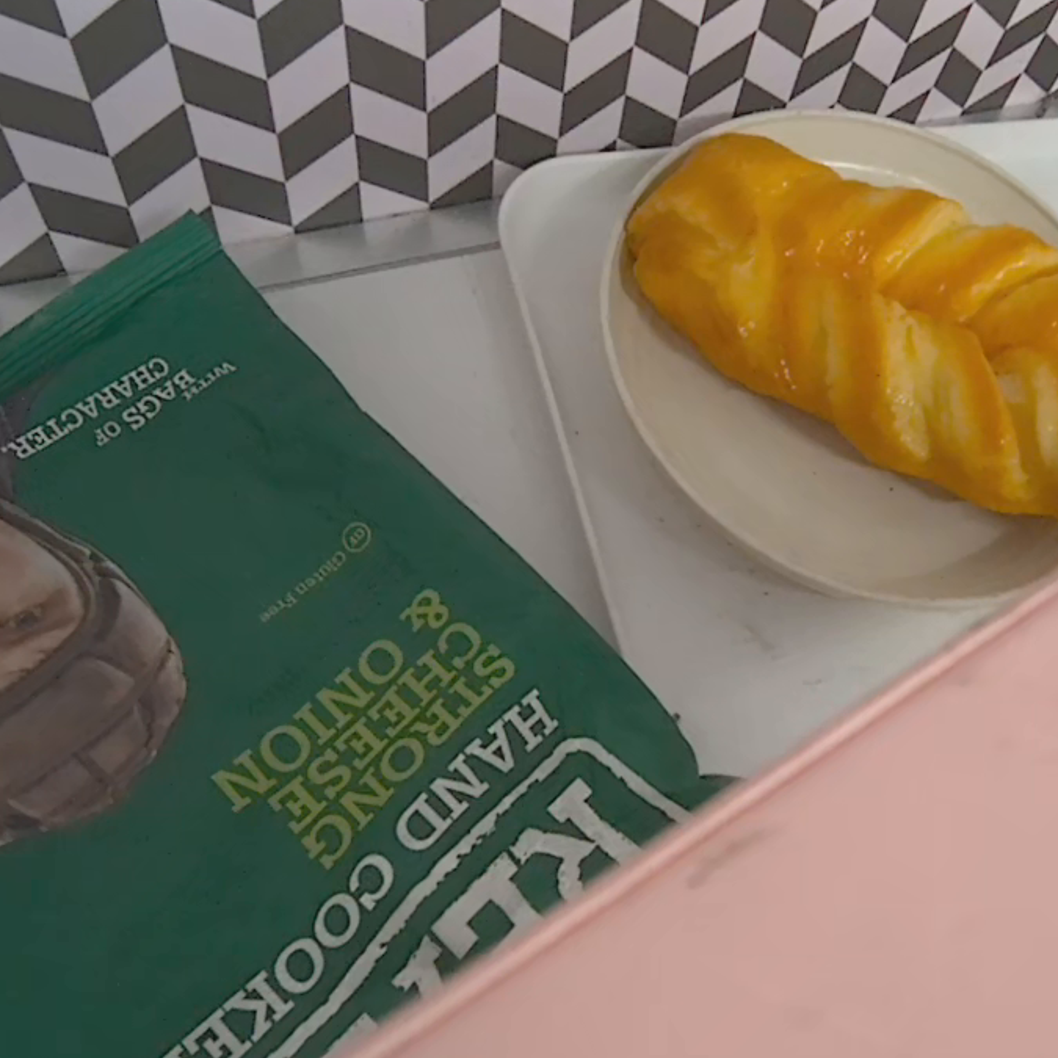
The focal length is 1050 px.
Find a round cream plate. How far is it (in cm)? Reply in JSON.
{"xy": [724, 511], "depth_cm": 35.5}
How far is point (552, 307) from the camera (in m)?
0.378
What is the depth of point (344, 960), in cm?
26.3
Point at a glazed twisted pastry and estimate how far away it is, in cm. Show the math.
Pixel: (919, 334)
Endpoints: (901, 475), (1004, 225)
Apparent size = √((1004 − 901)² + (475 − 225)²) = 270 px
Actual size ≈ 9.3 cm
Distance = focal length × actual size / apparent size = 1050 × 9.3 / 270 = 36.2 cm
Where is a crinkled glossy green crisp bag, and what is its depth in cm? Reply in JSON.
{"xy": [121, 771], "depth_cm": 27.3}
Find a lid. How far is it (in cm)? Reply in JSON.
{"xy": [870, 905], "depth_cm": 7.0}
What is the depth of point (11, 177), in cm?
31.4
